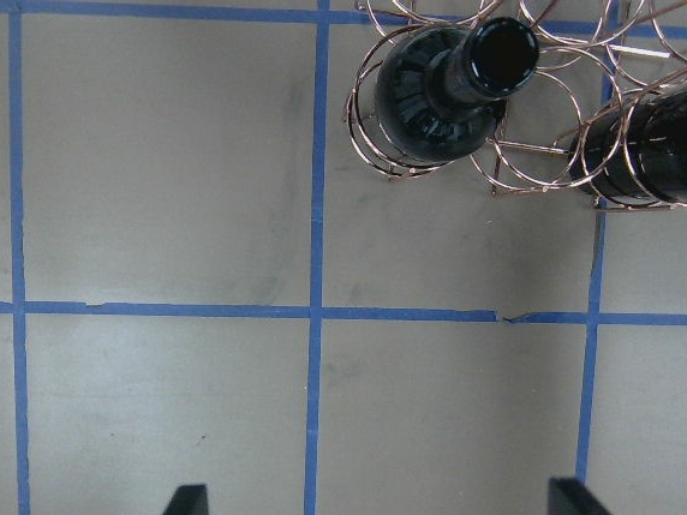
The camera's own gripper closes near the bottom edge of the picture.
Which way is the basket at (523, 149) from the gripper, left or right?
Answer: Right.
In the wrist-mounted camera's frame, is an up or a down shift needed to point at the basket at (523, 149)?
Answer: Up.
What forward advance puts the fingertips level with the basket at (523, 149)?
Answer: About 309 millimeters.
